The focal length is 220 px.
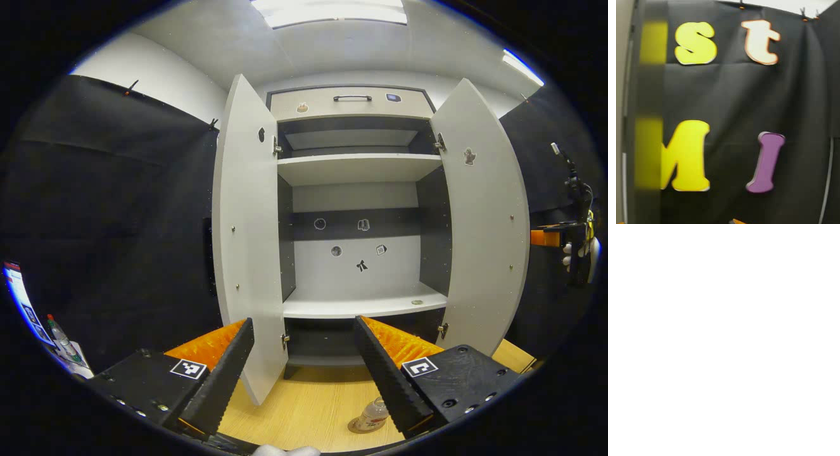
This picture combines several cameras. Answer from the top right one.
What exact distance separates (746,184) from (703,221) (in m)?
0.229

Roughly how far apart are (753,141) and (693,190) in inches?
11.57

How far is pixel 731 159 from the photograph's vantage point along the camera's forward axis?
29.75 inches

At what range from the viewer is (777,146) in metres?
0.792

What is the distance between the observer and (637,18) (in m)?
0.299

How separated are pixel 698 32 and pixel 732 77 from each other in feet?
0.831

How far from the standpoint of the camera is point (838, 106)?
821 mm

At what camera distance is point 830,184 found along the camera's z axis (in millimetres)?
802

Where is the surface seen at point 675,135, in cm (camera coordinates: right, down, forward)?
(-18.3, 9.2, 73.3)

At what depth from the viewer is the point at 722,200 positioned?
2.398 feet

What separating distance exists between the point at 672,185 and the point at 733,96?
42.6 cm

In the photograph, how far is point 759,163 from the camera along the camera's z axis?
2.532 feet

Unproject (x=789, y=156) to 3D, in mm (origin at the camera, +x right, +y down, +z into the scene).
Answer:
(244, 182, 796)

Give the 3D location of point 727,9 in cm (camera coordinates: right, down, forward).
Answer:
(3.4, -53.2, 85.1)

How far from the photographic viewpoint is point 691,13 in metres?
0.821

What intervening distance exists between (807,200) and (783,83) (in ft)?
1.772

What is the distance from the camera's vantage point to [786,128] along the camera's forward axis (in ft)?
2.652

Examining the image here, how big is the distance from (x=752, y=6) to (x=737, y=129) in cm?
65.8
